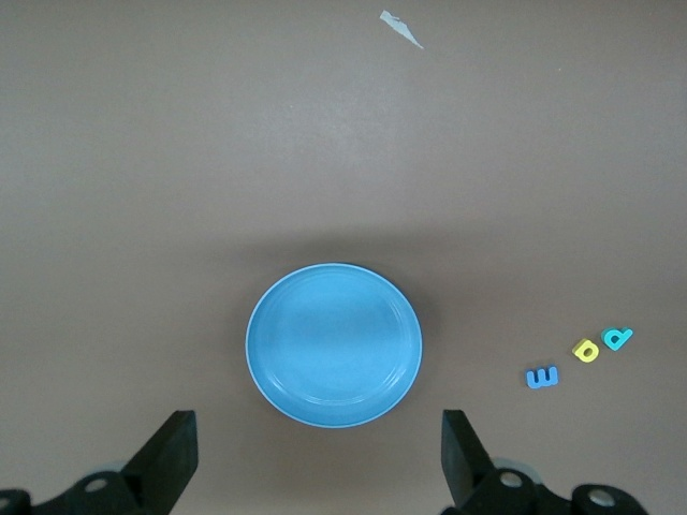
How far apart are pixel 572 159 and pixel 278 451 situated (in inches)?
19.07

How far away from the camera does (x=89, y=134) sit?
1.451 ft

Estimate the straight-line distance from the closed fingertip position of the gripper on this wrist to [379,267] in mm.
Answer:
316

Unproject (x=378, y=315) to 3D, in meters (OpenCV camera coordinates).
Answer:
(0.036, 0.061, 0.476)

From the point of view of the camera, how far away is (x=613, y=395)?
1.651 feet

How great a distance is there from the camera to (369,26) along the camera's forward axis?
42.3 cm

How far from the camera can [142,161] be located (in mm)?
448

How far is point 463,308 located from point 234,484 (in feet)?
1.189

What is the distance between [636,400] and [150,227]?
611 mm

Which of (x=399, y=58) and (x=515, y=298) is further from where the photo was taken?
(x=515, y=298)

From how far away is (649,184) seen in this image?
1.492 ft

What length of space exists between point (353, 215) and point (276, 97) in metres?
0.149

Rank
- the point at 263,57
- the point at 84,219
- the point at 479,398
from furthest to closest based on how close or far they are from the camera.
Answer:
the point at 479,398 → the point at 84,219 → the point at 263,57

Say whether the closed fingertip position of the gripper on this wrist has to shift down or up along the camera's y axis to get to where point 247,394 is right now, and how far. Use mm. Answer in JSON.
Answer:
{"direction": "down", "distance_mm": 97}

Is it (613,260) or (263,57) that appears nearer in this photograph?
(263,57)

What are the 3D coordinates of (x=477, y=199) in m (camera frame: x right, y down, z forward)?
(0.144, -0.070, 0.457)

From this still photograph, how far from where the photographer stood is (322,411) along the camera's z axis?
1.604ft

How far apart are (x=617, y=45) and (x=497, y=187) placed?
0.185m

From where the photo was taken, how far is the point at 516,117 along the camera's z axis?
441 mm

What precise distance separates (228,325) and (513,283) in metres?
0.333

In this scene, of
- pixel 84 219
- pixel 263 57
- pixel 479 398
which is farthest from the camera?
pixel 479 398

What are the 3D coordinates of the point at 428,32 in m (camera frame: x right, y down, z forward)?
(0.084, -0.236, 0.424)

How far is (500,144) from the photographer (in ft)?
1.464

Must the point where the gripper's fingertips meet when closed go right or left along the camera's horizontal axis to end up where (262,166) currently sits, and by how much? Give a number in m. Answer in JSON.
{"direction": "left", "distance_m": 0.081}

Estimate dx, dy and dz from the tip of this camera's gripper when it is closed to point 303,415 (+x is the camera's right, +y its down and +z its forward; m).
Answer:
(-0.040, 0.117, 0.319)

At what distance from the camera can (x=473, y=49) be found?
42.7cm

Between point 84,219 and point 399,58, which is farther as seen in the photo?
point 84,219
